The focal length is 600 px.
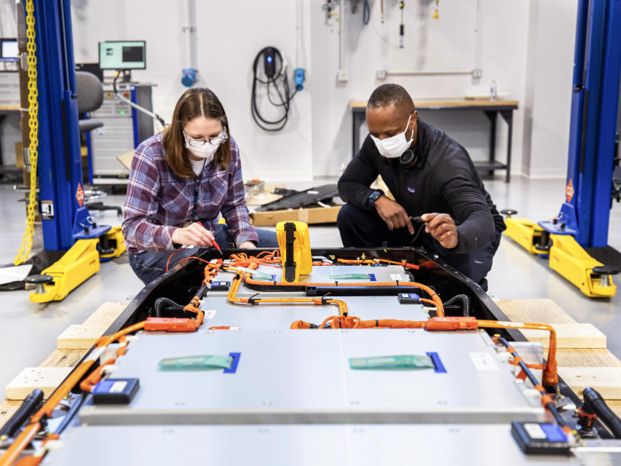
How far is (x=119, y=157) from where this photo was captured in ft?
18.2

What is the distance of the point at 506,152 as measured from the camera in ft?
22.3

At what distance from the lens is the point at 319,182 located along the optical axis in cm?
657

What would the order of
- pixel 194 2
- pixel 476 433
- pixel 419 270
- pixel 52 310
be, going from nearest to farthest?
pixel 476 433
pixel 419 270
pixel 52 310
pixel 194 2

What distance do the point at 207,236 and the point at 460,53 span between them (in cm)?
551

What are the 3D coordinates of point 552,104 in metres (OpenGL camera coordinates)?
(2.63, 1.40, -6.54)

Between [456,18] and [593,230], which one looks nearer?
[593,230]

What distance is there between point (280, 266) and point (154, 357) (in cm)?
79

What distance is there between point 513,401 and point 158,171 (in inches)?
61.8

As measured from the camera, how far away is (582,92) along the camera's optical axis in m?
3.21

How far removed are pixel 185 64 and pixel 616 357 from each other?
534 cm

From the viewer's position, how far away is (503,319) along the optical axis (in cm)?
130

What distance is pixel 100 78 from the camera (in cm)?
583

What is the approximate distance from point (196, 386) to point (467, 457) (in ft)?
1.47

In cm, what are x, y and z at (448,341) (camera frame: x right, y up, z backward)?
(27, -21, -118)

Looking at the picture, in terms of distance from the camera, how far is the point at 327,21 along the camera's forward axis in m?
6.49

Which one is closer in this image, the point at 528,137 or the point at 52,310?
the point at 52,310

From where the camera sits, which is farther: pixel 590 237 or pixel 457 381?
pixel 590 237

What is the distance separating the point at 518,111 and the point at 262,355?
6367mm

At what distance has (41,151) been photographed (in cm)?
318

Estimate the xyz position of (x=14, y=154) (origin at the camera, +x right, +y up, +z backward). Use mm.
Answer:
(-3385, 894, -6837)

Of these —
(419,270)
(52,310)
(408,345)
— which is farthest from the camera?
(52,310)

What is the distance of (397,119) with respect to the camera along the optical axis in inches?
84.1
